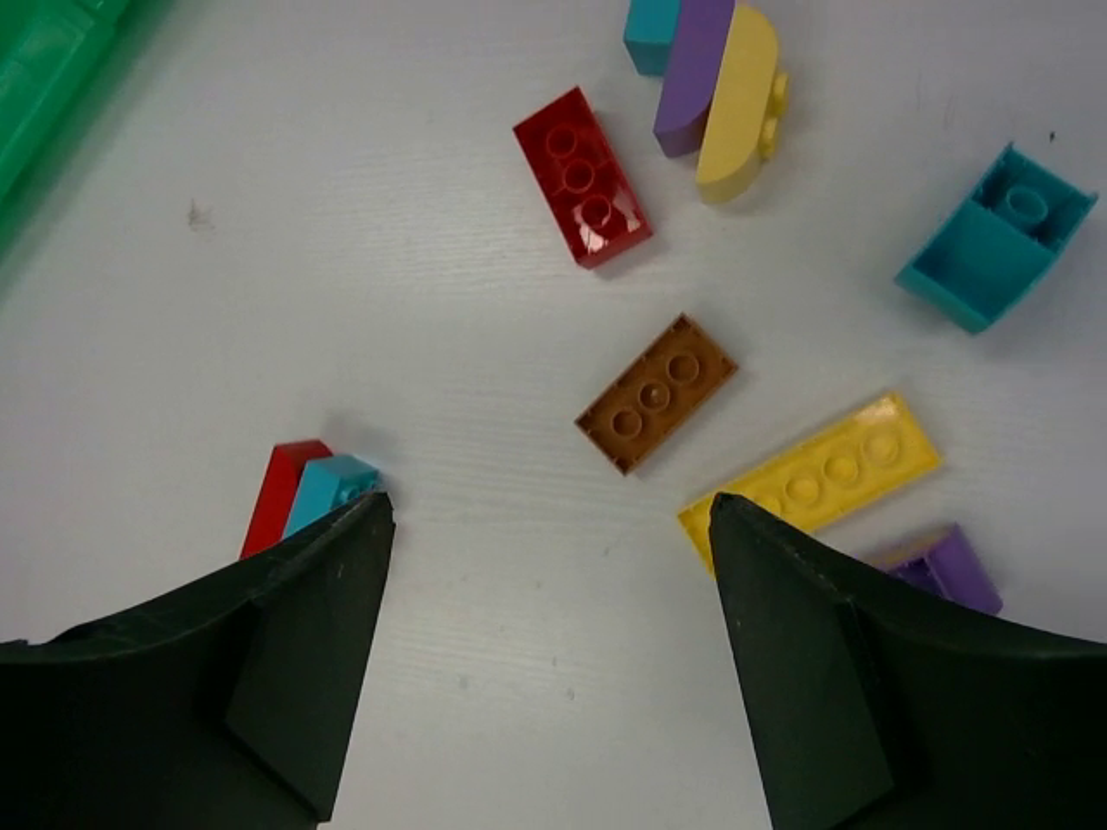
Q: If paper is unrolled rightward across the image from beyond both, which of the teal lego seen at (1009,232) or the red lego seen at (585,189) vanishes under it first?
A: the red lego
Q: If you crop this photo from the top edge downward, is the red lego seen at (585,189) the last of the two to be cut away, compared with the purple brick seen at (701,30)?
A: yes
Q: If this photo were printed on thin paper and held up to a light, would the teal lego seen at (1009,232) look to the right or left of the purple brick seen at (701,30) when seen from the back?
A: left
